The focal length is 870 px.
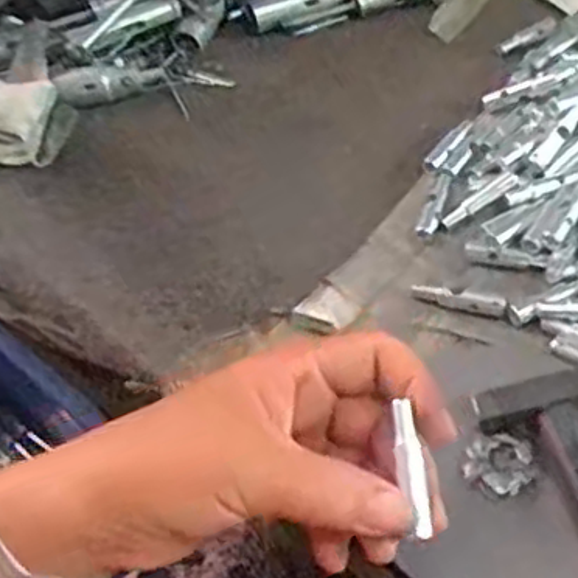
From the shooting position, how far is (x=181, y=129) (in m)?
0.576

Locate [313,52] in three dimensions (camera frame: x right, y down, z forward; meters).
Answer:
(0.018, -0.171, 0.622)

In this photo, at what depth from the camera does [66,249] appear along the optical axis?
1.689 ft

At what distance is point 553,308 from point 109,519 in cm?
23.8

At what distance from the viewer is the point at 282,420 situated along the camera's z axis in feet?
1.099

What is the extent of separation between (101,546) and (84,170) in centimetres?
28.4

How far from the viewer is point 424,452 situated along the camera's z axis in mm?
329

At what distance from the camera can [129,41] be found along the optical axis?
601 millimetres

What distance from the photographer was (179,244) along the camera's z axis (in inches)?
20.27

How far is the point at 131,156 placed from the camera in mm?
565

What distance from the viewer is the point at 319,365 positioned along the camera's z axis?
1.123ft

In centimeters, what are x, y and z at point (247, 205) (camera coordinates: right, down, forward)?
(-2.3, -5.1, 53.1)

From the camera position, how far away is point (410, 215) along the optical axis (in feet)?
1.639

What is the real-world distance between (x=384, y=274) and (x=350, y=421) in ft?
0.448

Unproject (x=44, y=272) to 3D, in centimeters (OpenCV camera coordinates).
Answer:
(-12.8, -1.1, 50.1)

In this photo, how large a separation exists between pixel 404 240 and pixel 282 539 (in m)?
0.177
